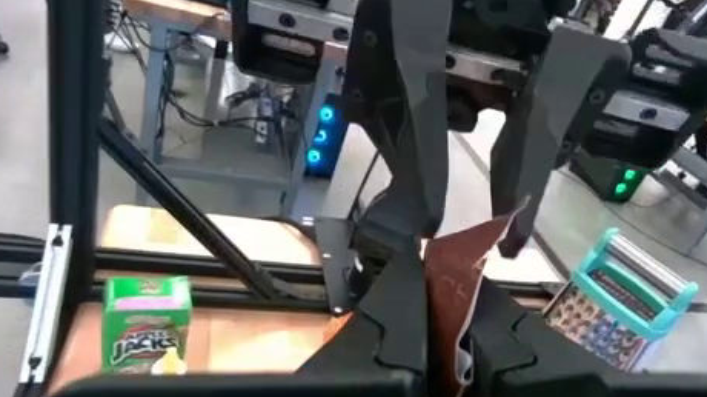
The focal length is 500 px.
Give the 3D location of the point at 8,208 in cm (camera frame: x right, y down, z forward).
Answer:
(-123.5, 3.5, 185.1)

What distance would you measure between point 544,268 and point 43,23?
346.2 centimetres

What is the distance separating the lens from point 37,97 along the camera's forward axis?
2501mm

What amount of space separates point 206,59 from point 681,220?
3.471m

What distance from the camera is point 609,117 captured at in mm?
203

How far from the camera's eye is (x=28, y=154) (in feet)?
6.997

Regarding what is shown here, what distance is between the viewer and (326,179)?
8.238ft

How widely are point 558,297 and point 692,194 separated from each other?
3.416 metres

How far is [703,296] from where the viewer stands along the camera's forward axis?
105.51 inches

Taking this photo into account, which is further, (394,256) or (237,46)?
(394,256)

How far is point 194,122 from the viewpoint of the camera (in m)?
2.362

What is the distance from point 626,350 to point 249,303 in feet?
1.471

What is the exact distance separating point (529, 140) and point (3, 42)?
335.1 centimetres

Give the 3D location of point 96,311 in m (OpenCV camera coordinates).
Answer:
(-0.291, 0.128, 0.584)

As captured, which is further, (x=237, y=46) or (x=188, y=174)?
(x=188, y=174)

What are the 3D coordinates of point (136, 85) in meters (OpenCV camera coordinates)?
(-1.093, -0.572, 2.562)

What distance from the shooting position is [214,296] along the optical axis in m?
0.631

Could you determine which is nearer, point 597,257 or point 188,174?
point 597,257

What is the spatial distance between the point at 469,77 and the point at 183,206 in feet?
1.405

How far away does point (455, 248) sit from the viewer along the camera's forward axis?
0.092 m

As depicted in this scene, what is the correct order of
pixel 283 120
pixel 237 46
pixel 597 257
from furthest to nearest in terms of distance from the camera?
pixel 283 120 → pixel 597 257 → pixel 237 46

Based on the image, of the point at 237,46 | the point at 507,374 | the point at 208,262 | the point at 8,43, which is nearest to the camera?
the point at 507,374

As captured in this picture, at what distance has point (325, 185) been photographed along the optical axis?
2.472 meters
